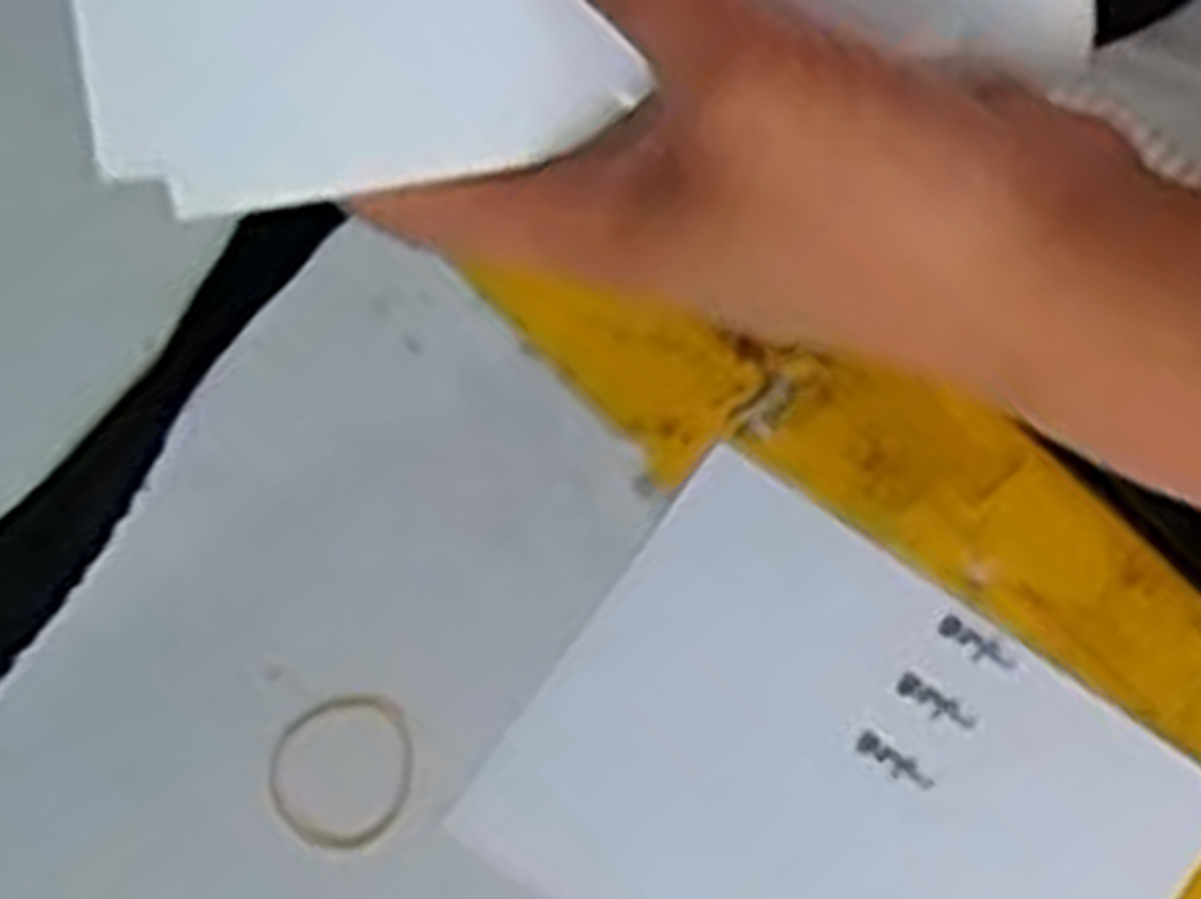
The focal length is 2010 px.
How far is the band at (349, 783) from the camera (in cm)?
53.0
